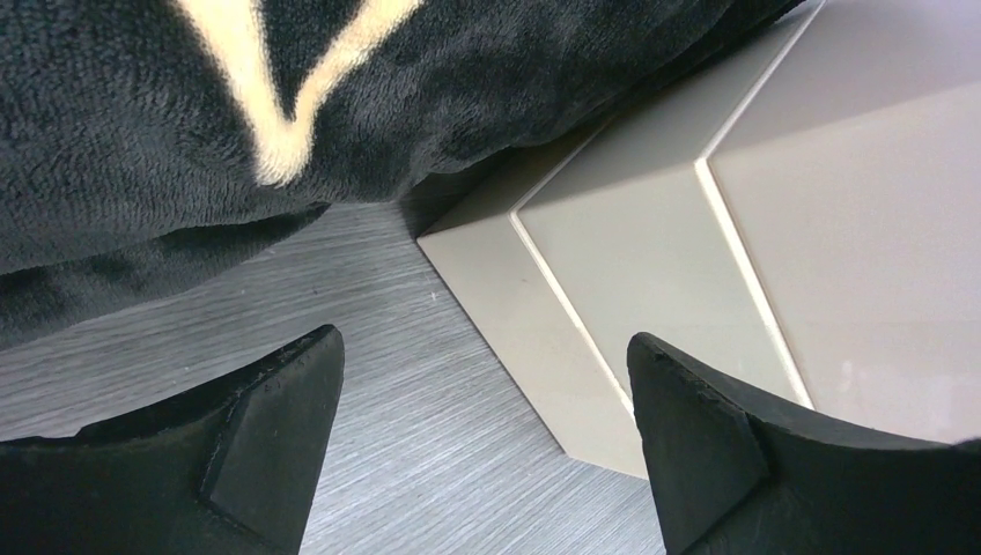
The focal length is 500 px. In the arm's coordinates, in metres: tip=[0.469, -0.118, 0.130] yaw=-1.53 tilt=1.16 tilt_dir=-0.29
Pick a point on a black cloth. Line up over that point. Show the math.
Black cloth: at (145, 202)
Where the gripper would land: (344, 351)
Error right in the picture ≈ -0.087 m
Error up in the picture ≈ 0.029 m
Picture right, in the arm's axes = (cos(yaw), sin(yaw)) = (cos(-1.53), sin(-1.53)) = (0.041, -0.999)
Picture up, in the arm's axes = (-sin(yaw), cos(yaw)) = (0.999, 0.041)
Move = error right * picture right + error up * picture up = -0.087 * (0.041, -0.999) + 0.029 * (0.999, 0.041) = (0.025, 0.088) m
New position = tip + move = (0.469, -0.118) + (0.025, 0.088) = (0.494, -0.030) m
Length of the move = sqrt(0.025^2 + 0.088^2) = 0.091 m
Lined up already (within 0.02 m)? 0.091 >= 0.02, so no
